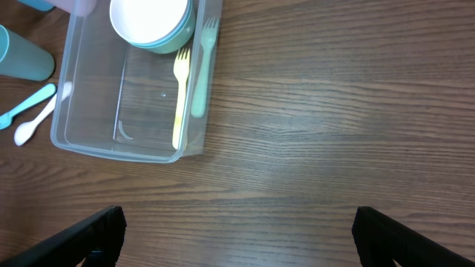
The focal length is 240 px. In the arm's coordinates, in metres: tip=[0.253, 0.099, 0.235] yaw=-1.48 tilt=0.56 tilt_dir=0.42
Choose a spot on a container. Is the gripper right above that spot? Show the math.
Container: at (114, 117)
Where the gripper would land: (271, 174)
Offset right in the image ≈ -0.258 m
Offset up in the image ≈ 0.088 m
Image right, in the arm's axes = (cos(yaw), sin(yaw)) = (cos(-1.48), sin(-1.48)) = (0.091, -0.996)
Image up, in the arm's axes = (-sin(yaw), cos(yaw)) = (0.996, 0.091)
Move = offset right * image right + offset up * image up = -0.258 * (0.091, -0.996) + 0.088 * (0.996, 0.091) = (0.064, 0.265) m
New position = tip + move = (0.253, 0.099) + (0.064, 0.265) = (0.317, 0.364) m
Length of the move = sqrt(0.064^2 + 0.265^2) = 0.273 m
Lined up (within 0.02 m)? 0.273 >= 0.02, so no
